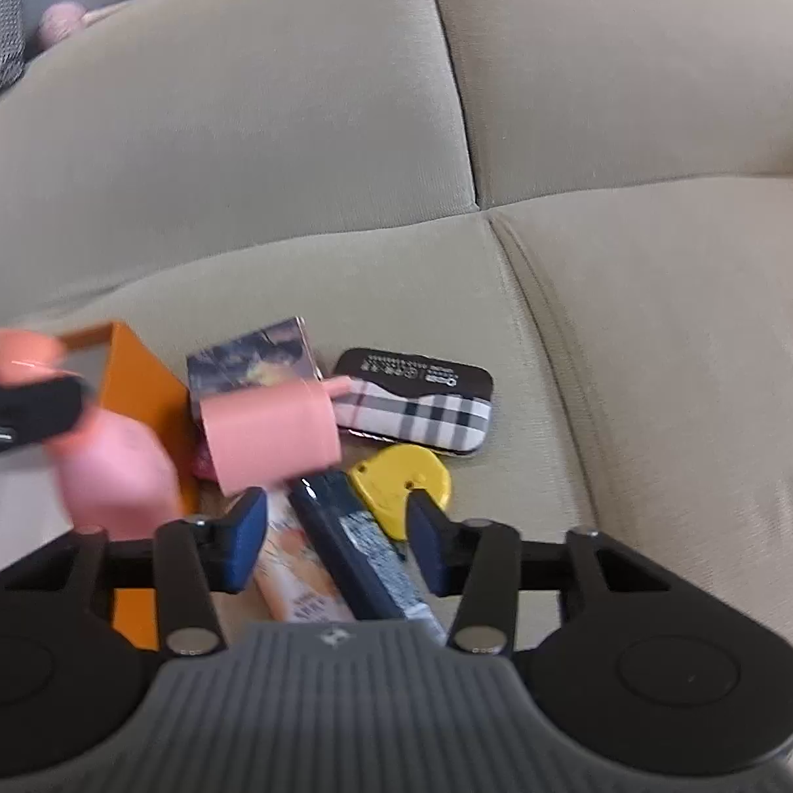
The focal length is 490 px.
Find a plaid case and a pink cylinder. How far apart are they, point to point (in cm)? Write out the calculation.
Plaid case: pixel (438, 421), depth ≈ 29.1 cm
Pink cylinder: pixel (267, 436), depth ≈ 27.1 cm
Offset in the image plane ≈ 10.0 cm
Depth offset = 29.1 - 27.1 = 2.0 cm
Straight-line distance = sqrt(offset in the image plane^2 + depth offset^2) = sqrt(10.0^2 + 2.0^2) = 10.2 cm
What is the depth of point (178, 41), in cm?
37.7
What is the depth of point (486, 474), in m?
0.29
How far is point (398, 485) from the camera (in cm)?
27.7
